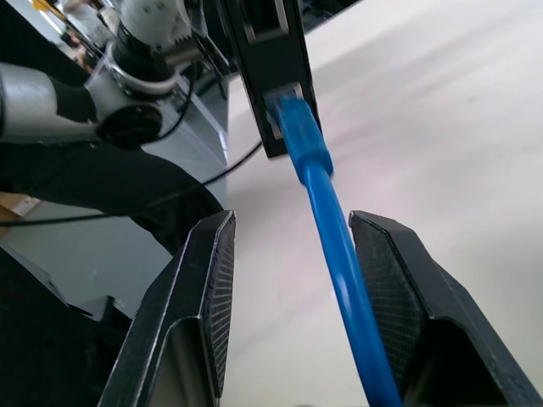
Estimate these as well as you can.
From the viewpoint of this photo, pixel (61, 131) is 28.5 centimeters away.
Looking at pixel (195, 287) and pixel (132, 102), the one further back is pixel (132, 102).
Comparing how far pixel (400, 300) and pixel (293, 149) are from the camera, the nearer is pixel (400, 300).
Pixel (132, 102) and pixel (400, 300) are 30.5 centimeters apart.
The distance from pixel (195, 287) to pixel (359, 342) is 3.5 centimeters.
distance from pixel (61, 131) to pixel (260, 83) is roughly 22.7 centimeters
